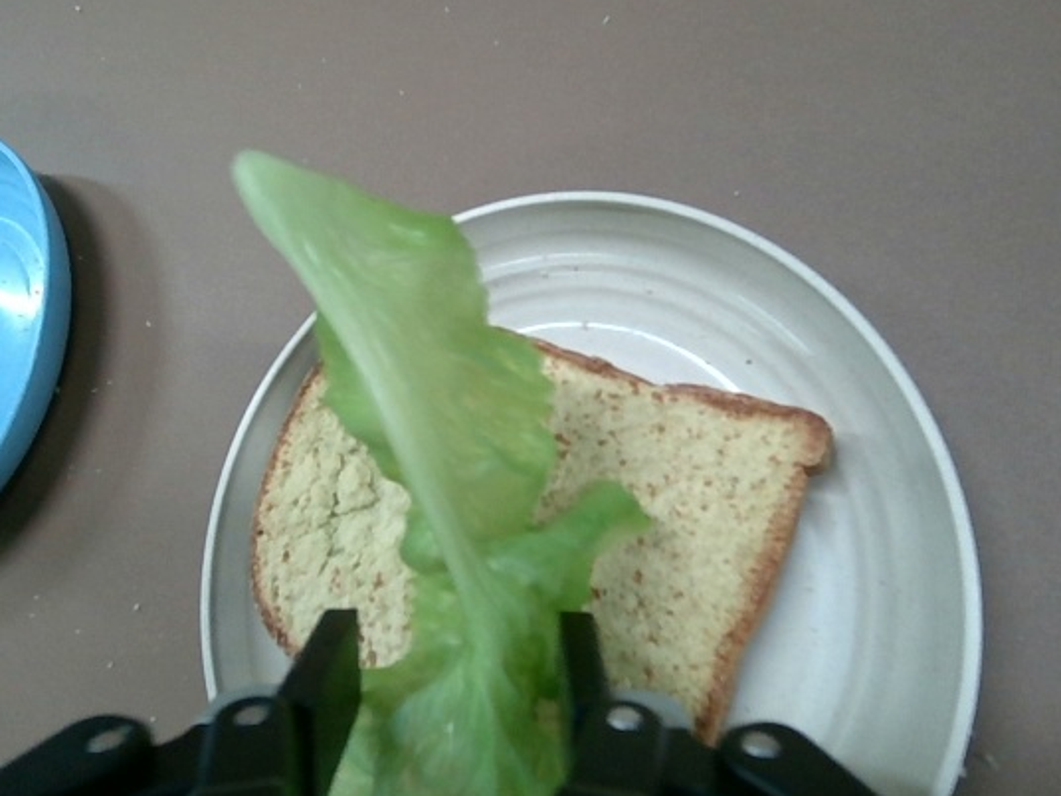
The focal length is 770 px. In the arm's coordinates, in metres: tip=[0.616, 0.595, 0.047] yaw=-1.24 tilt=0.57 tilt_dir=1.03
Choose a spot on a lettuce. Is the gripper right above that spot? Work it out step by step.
Lettuce: pixel (456, 751)
Going straight down, the gripper lands at: (461, 656)
Gap right in the picture ≈ 0.008 m
Gap up in the picture ≈ -0.016 m
Picture right, in the arm's axes = (cos(yaw), sin(yaw)) = (cos(-1.24), sin(-1.24)) = (0.325, -0.946)
Picture up, in the arm's axes = (-sin(yaw), cos(yaw)) = (0.946, 0.325)
Move = gap right · picture right + gap up · picture up = 0.008 · (0.325, -0.946) + (-0.016) · (0.946, 0.325) = (-0.013, -0.013) m
Target = tip + move = (0.616, 0.595) + (-0.013, -0.013) = (0.603, 0.582) m
Distance to move = √((-0.013)² + (-0.013)²) = 0.018 m
Lined up (within 0.02 m)? 0.018 < 0.02, so yes
